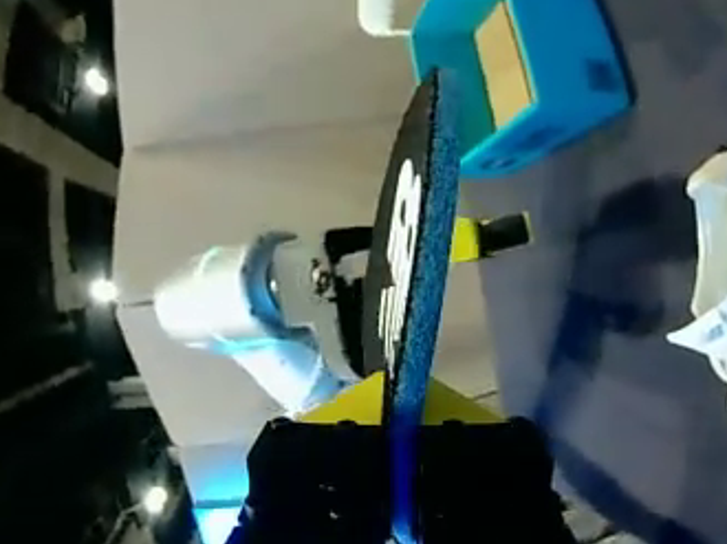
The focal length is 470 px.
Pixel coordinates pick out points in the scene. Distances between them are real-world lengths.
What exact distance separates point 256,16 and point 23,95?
4.287m

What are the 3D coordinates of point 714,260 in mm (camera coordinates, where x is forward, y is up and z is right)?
(314, -2, 297)

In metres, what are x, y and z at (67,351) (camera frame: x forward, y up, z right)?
(5.290, -1.201, -3.983)

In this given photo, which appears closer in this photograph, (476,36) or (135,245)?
(476,36)

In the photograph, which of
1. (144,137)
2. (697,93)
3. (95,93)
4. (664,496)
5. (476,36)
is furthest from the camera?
(95,93)

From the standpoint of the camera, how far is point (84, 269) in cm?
566.6

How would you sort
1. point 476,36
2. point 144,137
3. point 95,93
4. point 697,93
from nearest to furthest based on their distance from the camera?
point 697,93 → point 476,36 → point 144,137 → point 95,93

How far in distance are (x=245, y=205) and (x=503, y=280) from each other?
119.6cm

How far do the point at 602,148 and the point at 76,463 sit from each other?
6759 millimetres

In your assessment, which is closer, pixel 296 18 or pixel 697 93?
pixel 697 93

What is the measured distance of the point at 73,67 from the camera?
4.529m

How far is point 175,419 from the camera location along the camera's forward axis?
1.904 metres

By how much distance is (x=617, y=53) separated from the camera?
18.11 inches

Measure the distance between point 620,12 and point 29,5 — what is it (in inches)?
233.87

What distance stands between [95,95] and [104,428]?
4.565 m

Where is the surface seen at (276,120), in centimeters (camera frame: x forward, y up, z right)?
(194.0, 65.8, -39.1)

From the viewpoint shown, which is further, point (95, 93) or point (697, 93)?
point (95, 93)

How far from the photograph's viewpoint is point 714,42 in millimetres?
314

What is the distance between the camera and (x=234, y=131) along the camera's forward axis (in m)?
1.927

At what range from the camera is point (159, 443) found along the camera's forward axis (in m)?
6.659

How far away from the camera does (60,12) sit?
408.2cm

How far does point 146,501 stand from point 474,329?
675.8 centimetres

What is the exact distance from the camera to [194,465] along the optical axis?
1988 mm
